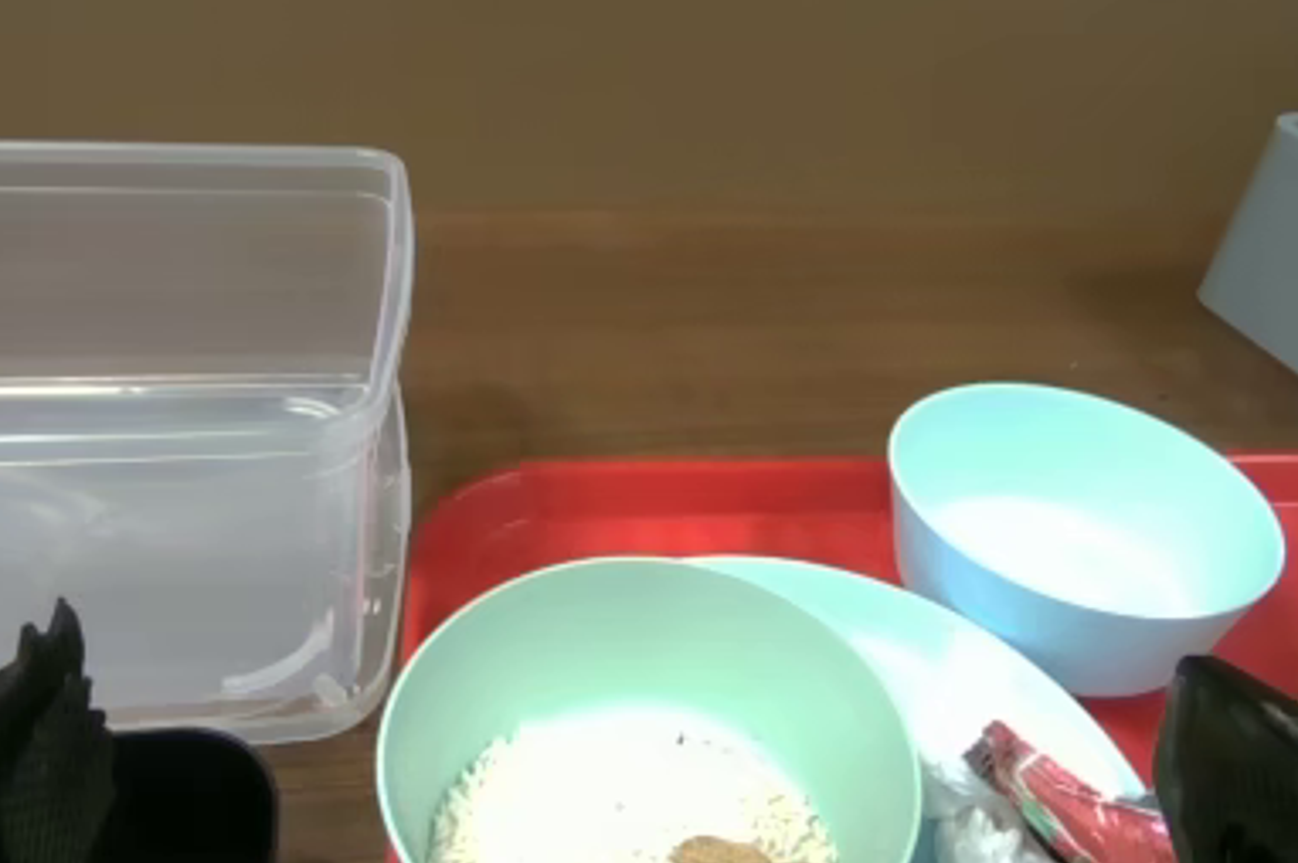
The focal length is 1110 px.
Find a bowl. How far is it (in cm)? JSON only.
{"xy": [1085, 528], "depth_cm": 39.6}
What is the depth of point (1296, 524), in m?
0.415
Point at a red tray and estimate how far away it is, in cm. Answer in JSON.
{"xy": [790, 507], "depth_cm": 39.7}
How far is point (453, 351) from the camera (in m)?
0.480
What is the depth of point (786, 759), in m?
0.286
